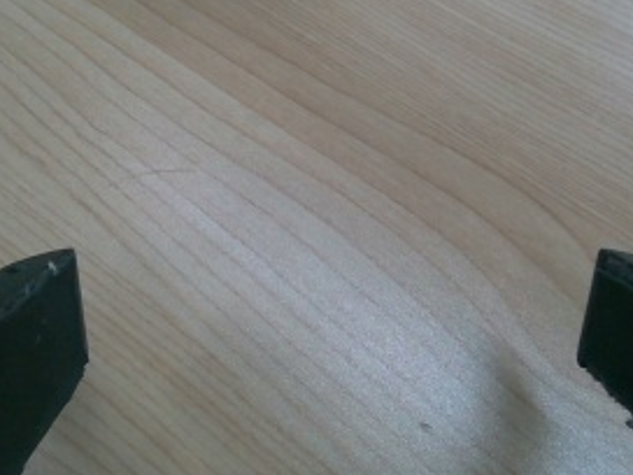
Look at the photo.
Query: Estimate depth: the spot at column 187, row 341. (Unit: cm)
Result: The camera is 11.7 cm from the spot at column 187, row 341.
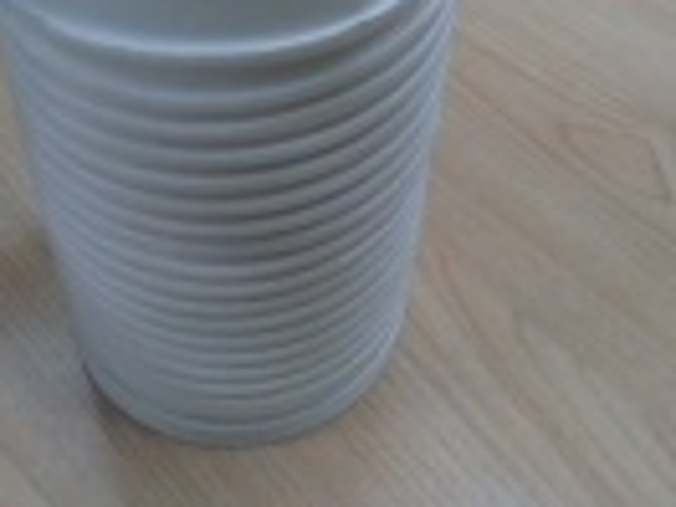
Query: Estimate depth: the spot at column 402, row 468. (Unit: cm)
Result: The camera is 22.5 cm from the spot at column 402, row 468.
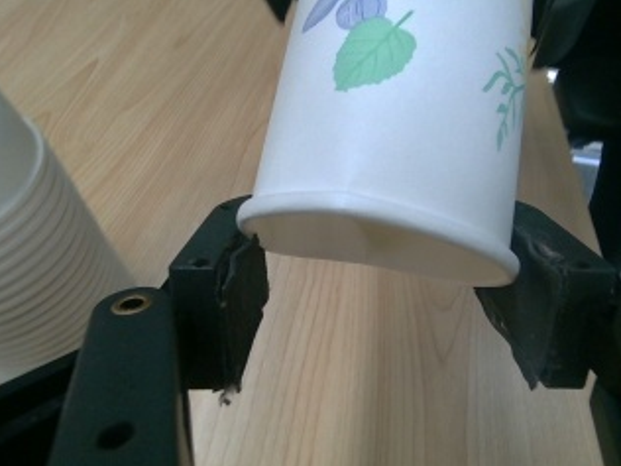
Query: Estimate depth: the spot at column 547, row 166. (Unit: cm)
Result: The camera is 29.7 cm from the spot at column 547, row 166.
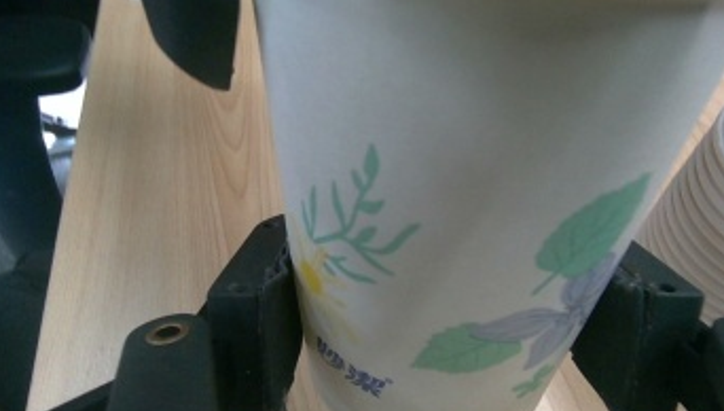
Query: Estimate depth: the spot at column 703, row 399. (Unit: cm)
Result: The camera is 6.3 cm from the spot at column 703, row 399.
